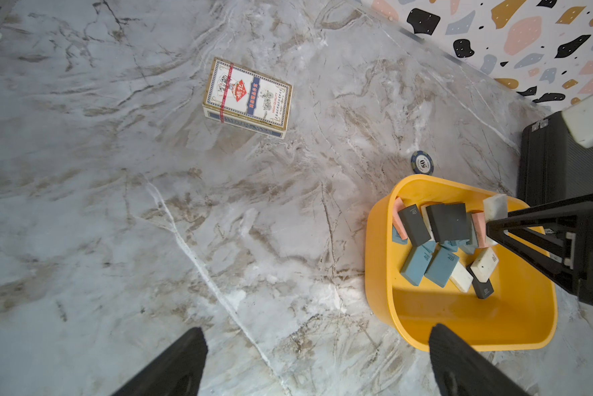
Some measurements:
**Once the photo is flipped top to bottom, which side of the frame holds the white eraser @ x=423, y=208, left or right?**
Right

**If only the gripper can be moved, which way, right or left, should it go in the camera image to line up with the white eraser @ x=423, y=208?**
Right

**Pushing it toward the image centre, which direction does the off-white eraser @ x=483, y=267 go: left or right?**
Left

